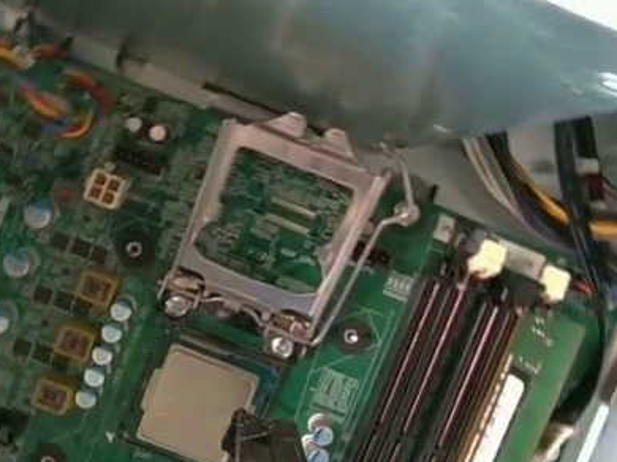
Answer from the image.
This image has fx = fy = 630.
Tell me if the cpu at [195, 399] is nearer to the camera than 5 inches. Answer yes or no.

No.

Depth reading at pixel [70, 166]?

7.6 inches.

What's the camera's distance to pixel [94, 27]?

6.8 inches.

